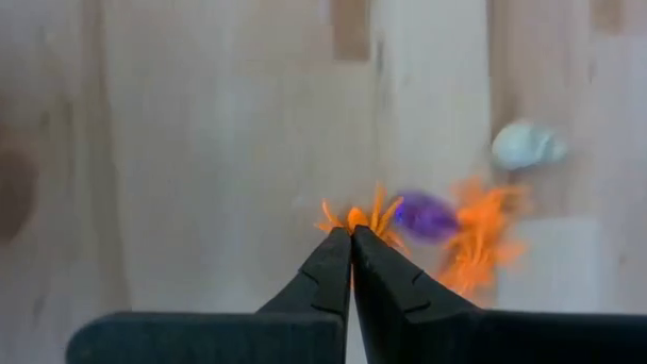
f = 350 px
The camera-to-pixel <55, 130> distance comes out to 9.5 centimetres.
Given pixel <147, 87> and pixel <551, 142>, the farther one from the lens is pixel <551, 142>.
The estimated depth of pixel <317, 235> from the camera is 10.8 centimetres.
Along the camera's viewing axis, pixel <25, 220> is 9.4 centimetres out.
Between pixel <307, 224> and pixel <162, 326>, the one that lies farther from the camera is pixel <307, 224>.
